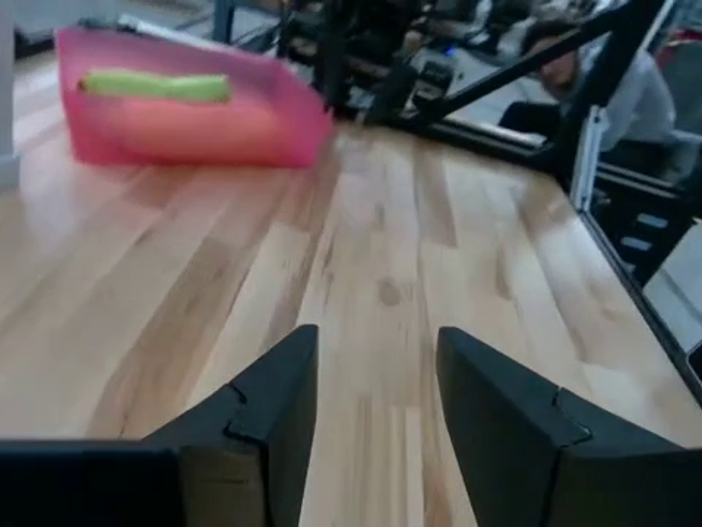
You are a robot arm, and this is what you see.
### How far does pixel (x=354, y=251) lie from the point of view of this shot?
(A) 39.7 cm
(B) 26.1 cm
(A) 39.7 cm

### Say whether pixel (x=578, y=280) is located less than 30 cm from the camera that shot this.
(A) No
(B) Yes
(A) No

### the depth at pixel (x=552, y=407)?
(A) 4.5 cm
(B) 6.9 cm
(B) 6.9 cm

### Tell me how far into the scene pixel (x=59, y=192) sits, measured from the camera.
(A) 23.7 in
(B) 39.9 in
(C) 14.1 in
(C) 14.1 in

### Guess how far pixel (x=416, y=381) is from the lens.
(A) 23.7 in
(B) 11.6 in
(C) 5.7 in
(B) 11.6 in

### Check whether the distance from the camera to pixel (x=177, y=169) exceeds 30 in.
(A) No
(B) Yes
(A) No

